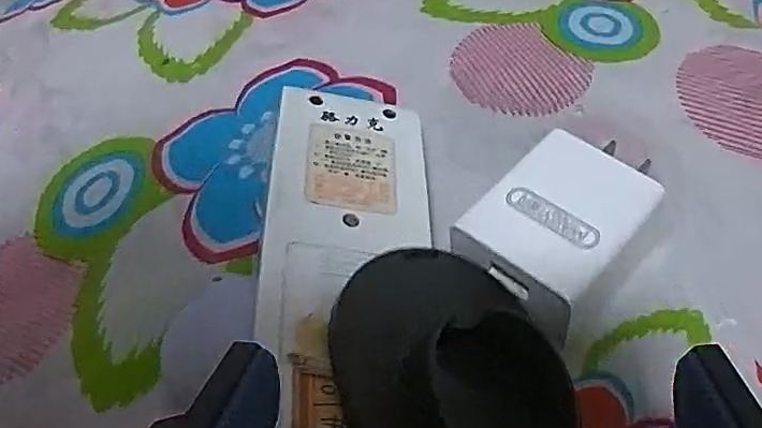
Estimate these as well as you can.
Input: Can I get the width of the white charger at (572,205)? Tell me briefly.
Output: Somewhere near 0.036 m.
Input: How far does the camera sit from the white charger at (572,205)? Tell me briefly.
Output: It's 0.168 m away.
